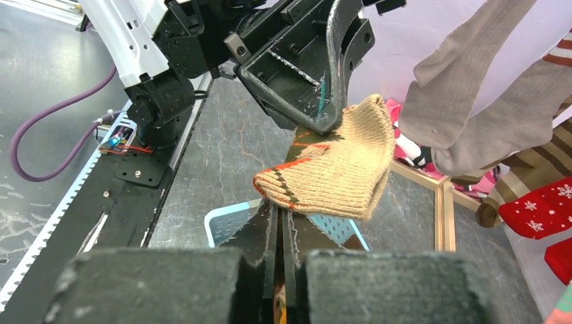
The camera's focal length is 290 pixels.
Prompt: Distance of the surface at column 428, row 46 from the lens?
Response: 66.7 centimetres.

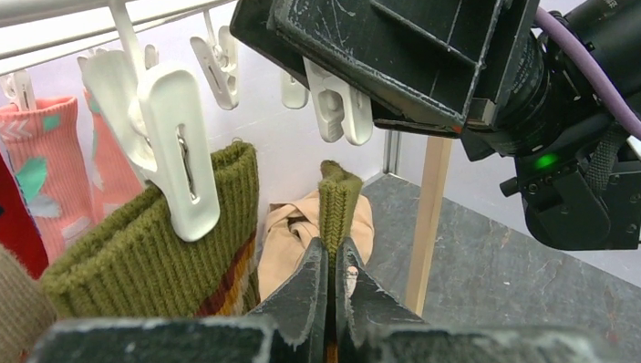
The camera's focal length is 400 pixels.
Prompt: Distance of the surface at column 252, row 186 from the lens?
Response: 14.1 centimetres.

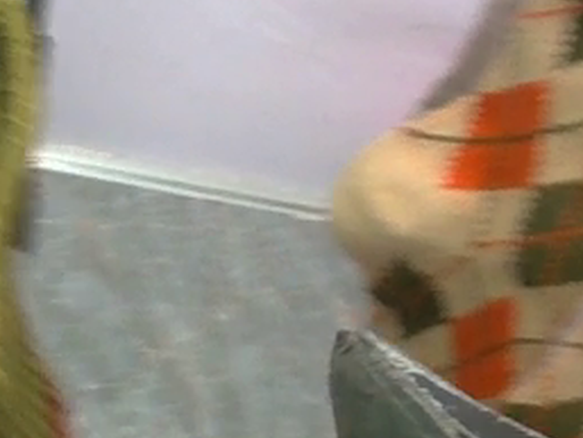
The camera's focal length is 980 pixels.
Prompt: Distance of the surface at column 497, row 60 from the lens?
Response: 32.1 centimetres.

